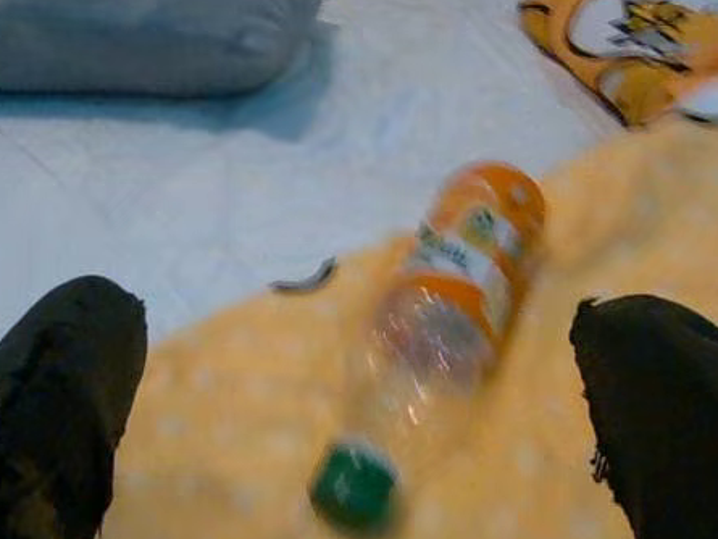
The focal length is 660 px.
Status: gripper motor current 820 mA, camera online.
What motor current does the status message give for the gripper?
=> The gripper motor current is 820 mA.
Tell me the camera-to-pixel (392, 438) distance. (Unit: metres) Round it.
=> 0.27
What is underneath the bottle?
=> The bottle is on a yellow cloth with pale spots.
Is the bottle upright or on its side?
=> The bottle is lying on its side.
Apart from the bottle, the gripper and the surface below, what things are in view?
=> A grey cushion-like object, an orange patterned item, and a small dark curved piece.
